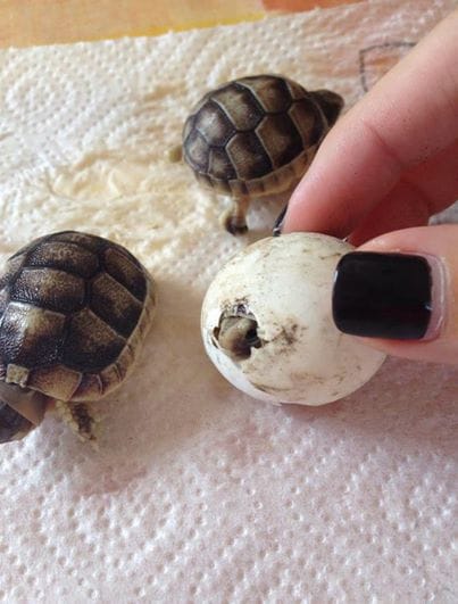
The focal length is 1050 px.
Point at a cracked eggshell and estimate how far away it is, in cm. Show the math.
Location: (288, 322)
Edge pixels: (254, 245), (322, 404)
Apparent span = √((322 - 254)² + (404 - 245)²) = 173 px
Real span ≈ 2.8 cm
Distance from the camera = focal length × real span / apparent span = 1050 × 2.8 / 173 = 17.0 cm
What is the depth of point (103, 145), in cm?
23.8
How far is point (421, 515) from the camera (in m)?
0.189
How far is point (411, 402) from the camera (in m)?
0.199
